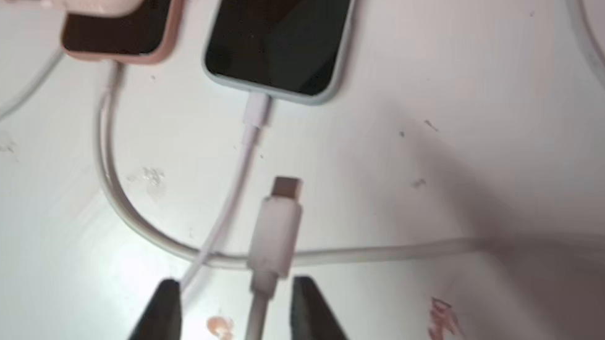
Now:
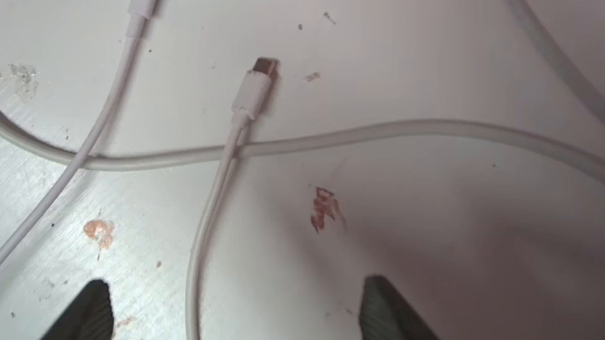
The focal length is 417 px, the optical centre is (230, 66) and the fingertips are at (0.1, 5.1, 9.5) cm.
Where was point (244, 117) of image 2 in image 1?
[353, 221]
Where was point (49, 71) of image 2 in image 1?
[175, 174]
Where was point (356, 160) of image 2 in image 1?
[473, 271]
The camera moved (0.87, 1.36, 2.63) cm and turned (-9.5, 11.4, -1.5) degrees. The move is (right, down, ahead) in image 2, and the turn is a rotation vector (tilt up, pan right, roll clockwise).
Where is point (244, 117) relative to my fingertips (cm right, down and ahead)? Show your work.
Same point in image 1: (353, 221)
Lens distortion: small, but non-square pixels can throw off triangulation
Depth ≈ 17.2 cm
Right of the camera = (x - centre x) * depth / focal length = (244 - 230) * 17.2 / 417 = 0.6 cm
Down from the camera = (y - centre y) * depth / focal length = (117 - 66) * 17.2 / 417 = 2.1 cm
From the fingertips = (right, down, depth) - fingertips = (0.6, 2.1, 17.2) - (0.1, 5.1, 9.5) = (0.5, -3.0, 7.7) cm
Is that point where the fingertips would close? no
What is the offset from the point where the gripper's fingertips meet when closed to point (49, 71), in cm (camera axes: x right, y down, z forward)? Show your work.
Same point in image 1: (175, 174)
Lens distortion: small
Corrected for the turn = (175, 174) rotated by (9.5, -11.4, 1.5) degrees = (88, 103)
Disparity in x = 88 - 49 = 39 px
Pixels from centre = 88 - 230 = -142 px
Depth = (focal length * move right - pixels from centre * move ahead) / disparity = (417 * 0.87 - (-142) * 2.63) / 39 = (362.79 - (-373.46)) / 39 = 736.25 / 39 = 18.9 cm
Right of the camera = (x - centre x) * depth / focal length = (49 - 230) * 18.9 / 417 = -8.2 cm
Down from the camera = (y - centre y) * depth / focal length = (71 - 66) * 18.9 / 417 = 0.2 cm
From the fingertips = (right, down, depth) - fingertips = (-8.2, 0.2, 18.9) - (0.1, 5.1, 9.5) = (-8.3, -4.9, 9.4) cm
Is that point where the fingertips would close? no
